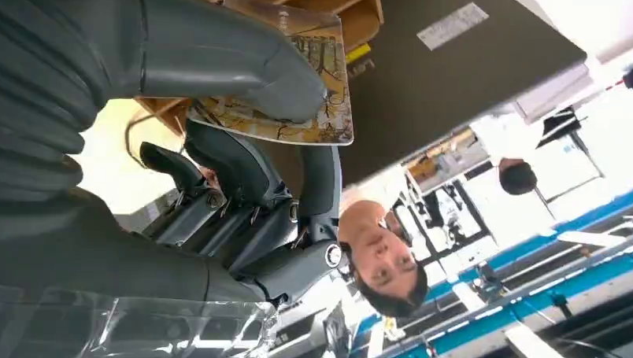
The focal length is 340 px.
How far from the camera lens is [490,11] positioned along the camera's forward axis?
329mm

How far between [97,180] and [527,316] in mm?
4668

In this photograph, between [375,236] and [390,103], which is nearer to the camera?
[390,103]

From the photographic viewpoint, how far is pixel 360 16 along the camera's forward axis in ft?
0.933

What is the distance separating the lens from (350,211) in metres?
0.946

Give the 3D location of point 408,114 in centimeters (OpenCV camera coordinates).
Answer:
(8.6, -6.0, 32.0)

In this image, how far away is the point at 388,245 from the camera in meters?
0.858

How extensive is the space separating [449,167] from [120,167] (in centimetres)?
278.0

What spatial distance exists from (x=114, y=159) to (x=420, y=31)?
480 mm

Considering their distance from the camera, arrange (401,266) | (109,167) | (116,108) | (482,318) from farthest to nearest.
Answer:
1. (482,318)
2. (401,266)
3. (109,167)
4. (116,108)

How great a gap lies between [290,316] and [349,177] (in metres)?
7.269

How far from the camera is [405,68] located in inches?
13.43

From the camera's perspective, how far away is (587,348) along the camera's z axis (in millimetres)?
2826

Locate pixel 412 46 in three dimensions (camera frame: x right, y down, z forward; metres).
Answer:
(0.098, -0.136, 0.348)

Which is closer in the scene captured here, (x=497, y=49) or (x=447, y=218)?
(x=497, y=49)

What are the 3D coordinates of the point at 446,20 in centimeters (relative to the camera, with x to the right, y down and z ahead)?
(13.1, -16.0, 34.5)

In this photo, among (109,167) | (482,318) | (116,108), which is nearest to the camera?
(116,108)

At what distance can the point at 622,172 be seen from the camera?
213.41 inches

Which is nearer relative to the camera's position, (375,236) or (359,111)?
(359,111)

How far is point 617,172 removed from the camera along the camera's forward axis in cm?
544.0

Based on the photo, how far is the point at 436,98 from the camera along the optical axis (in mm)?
316

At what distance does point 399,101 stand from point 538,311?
465.2 centimetres

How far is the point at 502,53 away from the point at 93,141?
0.507 m
